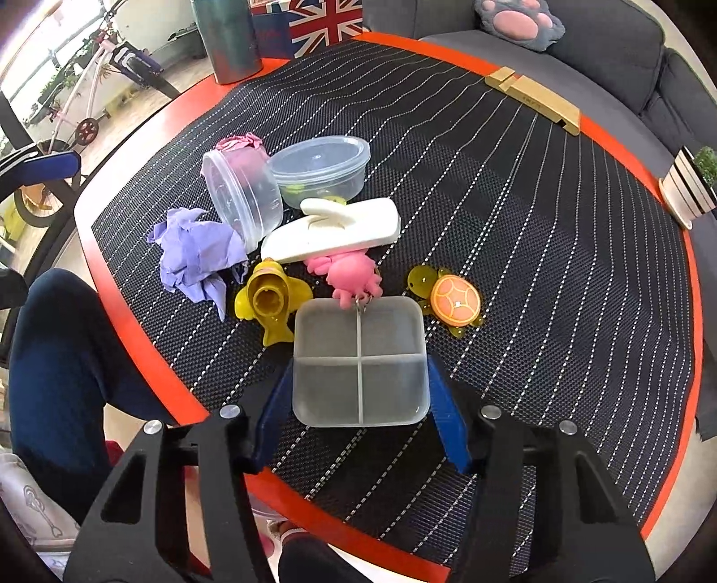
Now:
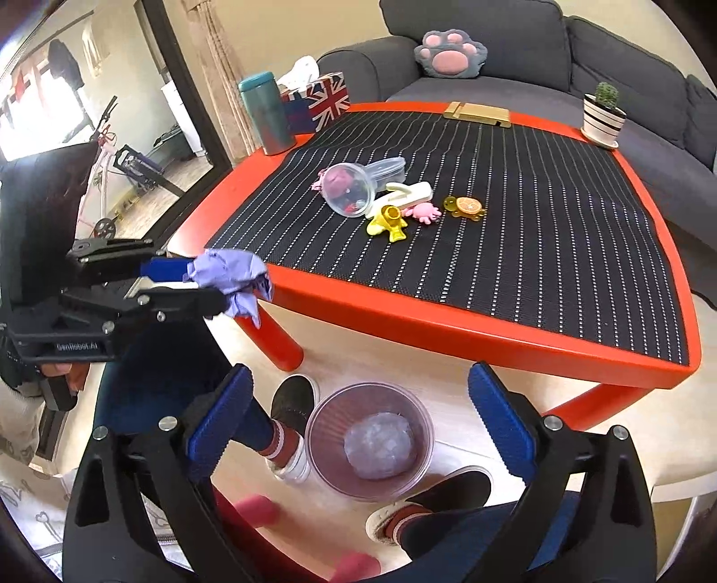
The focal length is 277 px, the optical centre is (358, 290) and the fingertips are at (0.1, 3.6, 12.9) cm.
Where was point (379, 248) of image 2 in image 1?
[247, 347]
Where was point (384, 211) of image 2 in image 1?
[252, 293]
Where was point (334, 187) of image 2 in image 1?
[216, 184]
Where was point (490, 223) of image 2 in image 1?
[480, 345]
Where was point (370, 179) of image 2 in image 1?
[276, 185]
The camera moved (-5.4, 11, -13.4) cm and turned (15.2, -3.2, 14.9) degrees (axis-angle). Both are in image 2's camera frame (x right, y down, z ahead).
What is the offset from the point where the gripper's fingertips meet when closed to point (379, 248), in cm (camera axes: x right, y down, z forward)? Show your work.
Match in image 1: (247, 347)
Lens distortion: small
Corrected for the turn = (247, 347) rotated by (-15.2, 3.2, -14.9) degrees = (283, 456)
Parallax in y = 456 - 248 = 208 px
Pixels from centre = 456 - 290 = 166 px
Depth = (focal length * move down - pixels from centre * move ahead) / parallax = (277 * 11 - 166 * (-13.4)) / 208 = (3047 - (-2224.4)) / 208 = 5271.4 / 208 = 25.3 cm
Right of the camera = (x - centre x) * depth / focal length = (379 - 358) * 25.3 / 277 = 1.9 cm
Down from the camera = (y - centre y) * depth / focal length = (248 - 290) * 25.3 / 277 = -3.8 cm
From the fingertips = (right, down, depth) - fingertips = (1.9, -3.8, 25.3) - (0.1, 3.6, 12.9) = (1.8, -7.4, 12.4) cm
Between the fingers? no
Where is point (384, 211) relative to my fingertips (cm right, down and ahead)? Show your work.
Match in image 1: (252, 293)
Lens distortion: small
Corrected for the turn = (252, 293) rotated by (-15.2, 3.2, -14.9) degrees = (279, 394)
Parallax in y = 394 - 211 = 183 px
Pixels from centre = 394 - 290 = 104 px
Depth = (focal length * move down - pixels from centre * move ahead) / parallax = (277 * 11 - 104 * (-13.4)) / 183 = (3047 - (-1393.6)) / 183 = 4440.6 / 183 = 24.3 cm
Right of the camera ≈ 2.4 cm
Down from the camera ≈ -7.2 cm
From the fingertips = (right, down, depth) - fingertips = (2.4, -7.2, 24.3) - (0.1, 3.6, 12.9) = (2.3, -10.8, 11.4) cm
Between the fingers? no
